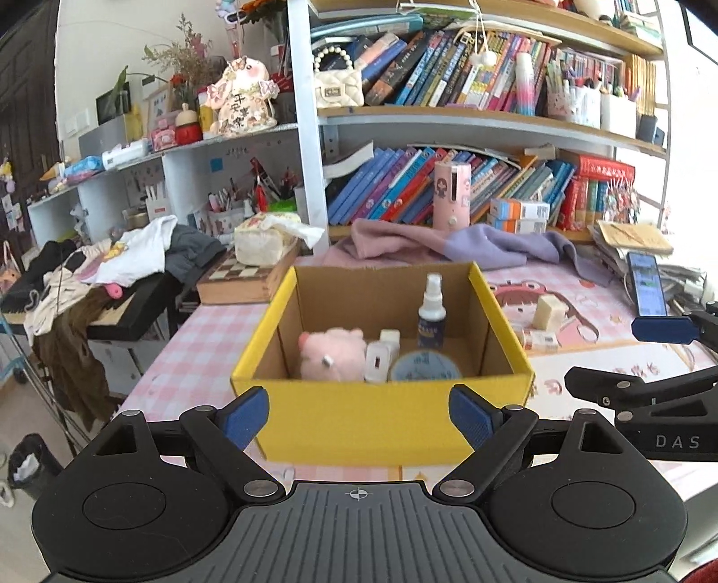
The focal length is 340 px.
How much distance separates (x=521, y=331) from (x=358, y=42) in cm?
64.8

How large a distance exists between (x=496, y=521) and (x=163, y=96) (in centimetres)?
117.6

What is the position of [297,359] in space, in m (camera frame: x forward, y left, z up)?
(0.414, 0.080, -0.063)

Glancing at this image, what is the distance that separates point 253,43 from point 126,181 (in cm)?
69.0

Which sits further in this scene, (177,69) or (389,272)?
(177,69)

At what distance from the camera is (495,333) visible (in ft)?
1.003

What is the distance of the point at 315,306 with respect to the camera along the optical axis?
0.443m

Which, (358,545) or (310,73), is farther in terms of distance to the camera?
(310,73)

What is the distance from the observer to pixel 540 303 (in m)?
0.448

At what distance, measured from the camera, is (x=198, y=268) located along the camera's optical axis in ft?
2.298

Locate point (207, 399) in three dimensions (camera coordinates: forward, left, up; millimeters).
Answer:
(377, 191, -113)

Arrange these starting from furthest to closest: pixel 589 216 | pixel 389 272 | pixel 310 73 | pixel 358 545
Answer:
1. pixel 589 216
2. pixel 310 73
3. pixel 389 272
4. pixel 358 545

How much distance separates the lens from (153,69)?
730 mm

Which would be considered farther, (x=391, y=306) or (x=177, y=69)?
(x=177, y=69)

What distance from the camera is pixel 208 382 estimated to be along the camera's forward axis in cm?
40.4

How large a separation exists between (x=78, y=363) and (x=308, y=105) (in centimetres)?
72.8

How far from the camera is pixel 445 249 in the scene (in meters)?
0.624

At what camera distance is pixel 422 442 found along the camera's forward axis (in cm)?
26.7

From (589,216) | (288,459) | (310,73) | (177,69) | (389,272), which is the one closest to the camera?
(288,459)

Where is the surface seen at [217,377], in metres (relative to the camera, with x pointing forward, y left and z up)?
(0.414, 0.192, -0.091)

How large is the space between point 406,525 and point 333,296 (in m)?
0.391

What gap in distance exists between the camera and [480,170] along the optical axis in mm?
703

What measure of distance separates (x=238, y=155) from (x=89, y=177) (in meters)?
0.507
